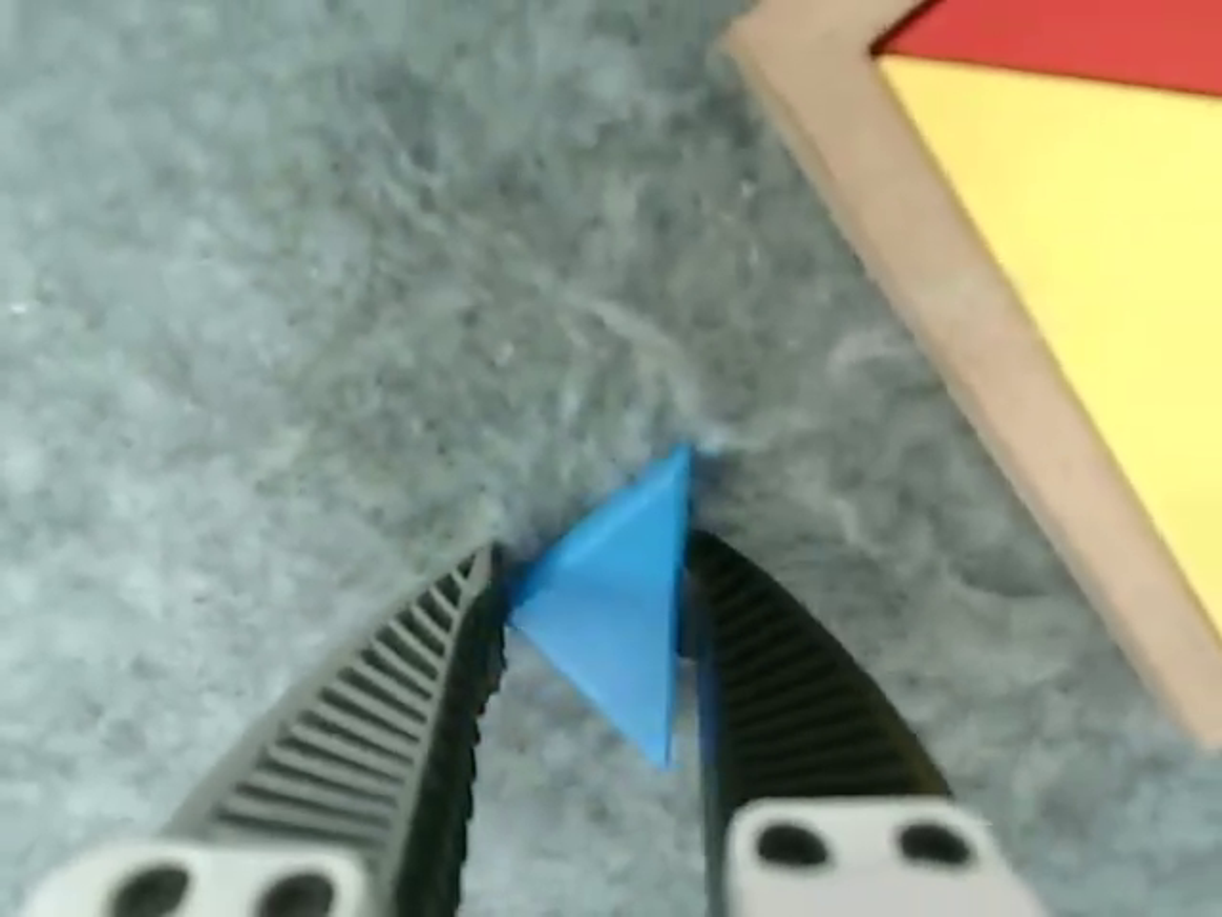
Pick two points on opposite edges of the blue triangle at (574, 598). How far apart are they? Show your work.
True span ≈ 2.2 cm
Endpoints: (513, 594), (677, 606)
Span in the image = √((677 - 513)² + (606 - 594)²) = 164 px
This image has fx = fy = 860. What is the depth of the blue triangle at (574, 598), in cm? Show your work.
Depth = focal length × true span / span in the image = 860 × 2.2 / 164 = 11.5 cm
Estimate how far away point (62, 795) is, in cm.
13.2
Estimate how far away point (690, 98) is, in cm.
9.8
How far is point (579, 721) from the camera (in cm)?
12.9
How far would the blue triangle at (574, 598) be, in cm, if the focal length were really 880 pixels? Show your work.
Depth = focal length × true span / span in the image = 880 × 2.2 / 164 = 11.8 cm
